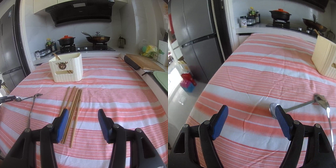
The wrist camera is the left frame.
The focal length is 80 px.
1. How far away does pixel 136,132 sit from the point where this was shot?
5.9 centimetres
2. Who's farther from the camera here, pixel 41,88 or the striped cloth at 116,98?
pixel 41,88
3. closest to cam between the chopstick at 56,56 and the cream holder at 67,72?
the cream holder
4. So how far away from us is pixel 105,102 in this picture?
27.7 centimetres
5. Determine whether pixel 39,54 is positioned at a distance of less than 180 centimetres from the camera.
yes
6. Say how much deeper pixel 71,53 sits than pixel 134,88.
51.3 centimetres
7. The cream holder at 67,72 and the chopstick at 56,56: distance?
15.4 centimetres
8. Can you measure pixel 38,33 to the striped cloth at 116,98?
129.1 centimetres
